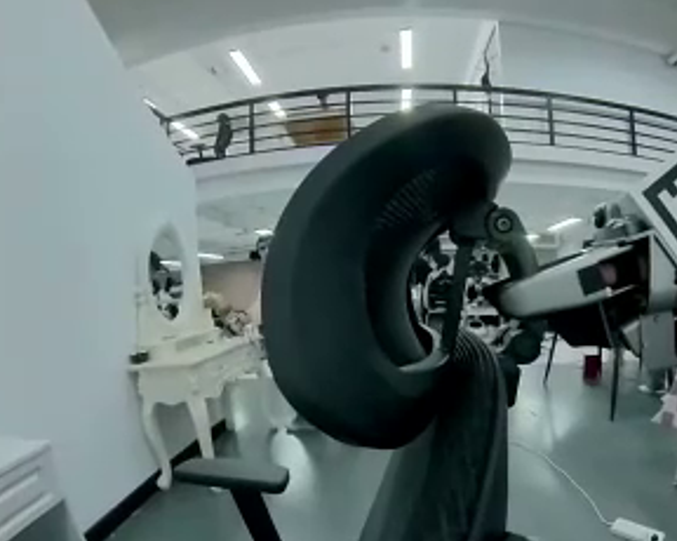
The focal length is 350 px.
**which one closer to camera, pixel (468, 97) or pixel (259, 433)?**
Pixel (259, 433)

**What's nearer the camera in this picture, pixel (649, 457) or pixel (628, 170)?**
Pixel (649, 457)

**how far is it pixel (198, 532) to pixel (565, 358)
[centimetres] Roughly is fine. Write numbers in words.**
Four hundred thirty-four centimetres

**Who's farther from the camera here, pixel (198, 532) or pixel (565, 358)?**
Pixel (565, 358)

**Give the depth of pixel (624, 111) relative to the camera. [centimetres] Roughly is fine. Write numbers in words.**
Four hundred seven centimetres

